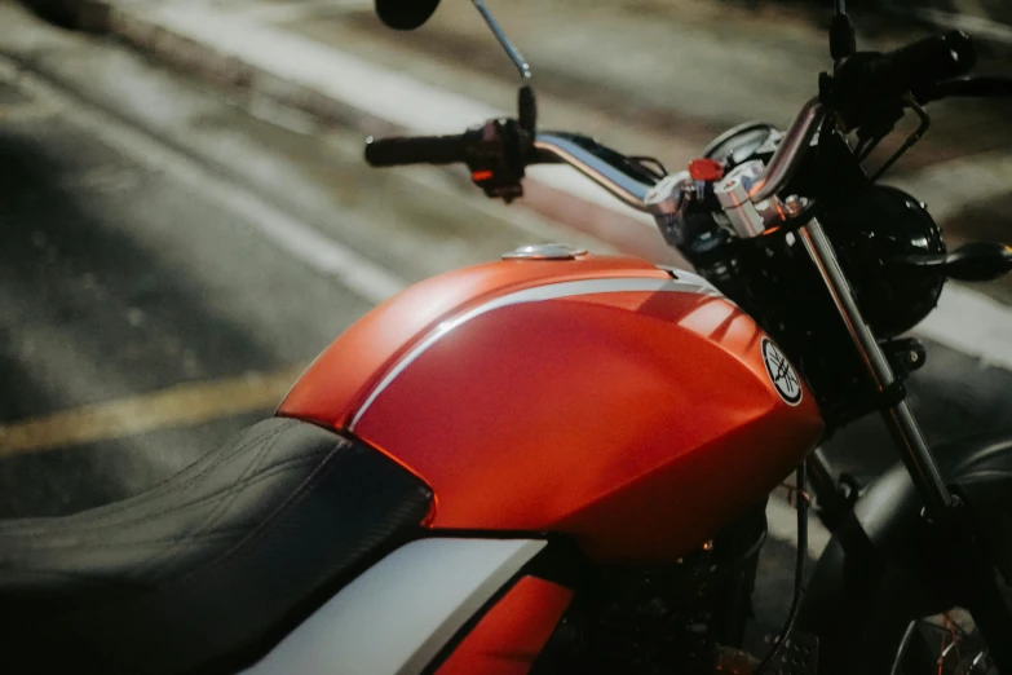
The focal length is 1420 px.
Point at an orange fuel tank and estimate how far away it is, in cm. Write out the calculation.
Pixel: (569, 402)
Opposite edges: (309, 371), (821, 433)
Span in the image = sqrt((821 - 309)**2 + (433 - 371)**2) = 516 px
Actual span ~ 47.0 cm
Distance from the camera = focal length * actual span / span in the image = 1420 * 47.0 / 516 = 129.3 cm
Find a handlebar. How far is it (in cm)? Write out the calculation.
Pixel: (640, 186)
Opposite edges: (376, 166), (991, 83)
Span in the image = sqrt((991 - 376)**2 + (166 - 83)**2) = 621 px
Actual span ~ 63.0 cm
Distance from the camera = focal length * actual span / span in the image = 1420 * 63.0 / 621 = 144.1 cm
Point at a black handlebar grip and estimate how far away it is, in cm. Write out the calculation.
Pixel: (416, 150)
Opposite edges: (366, 153), (467, 146)
Span in the image = sqrt((467 - 366)**2 + (153 - 146)**2) = 101 px
Actual span ~ 11.4 cm
Distance from the camera = focal length * actual span / span in the image = 1420 * 11.4 / 101 = 160.3 cm
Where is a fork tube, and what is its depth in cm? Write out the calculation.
Pixel: (879, 374)
Opposite edges: (809, 221), (944, 516)
Span in the image = sqrt((944 - 809)**2 + (516 - 221)**2) = 324 px
Actual span ~ 31.4 cm
Distance from the camera = focal length * actual span / span in the image = 1420 * 31.4 / 324 = 137.6 cm
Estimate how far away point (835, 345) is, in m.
1.419
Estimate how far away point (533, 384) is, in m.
1.279
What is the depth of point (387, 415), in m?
1.284
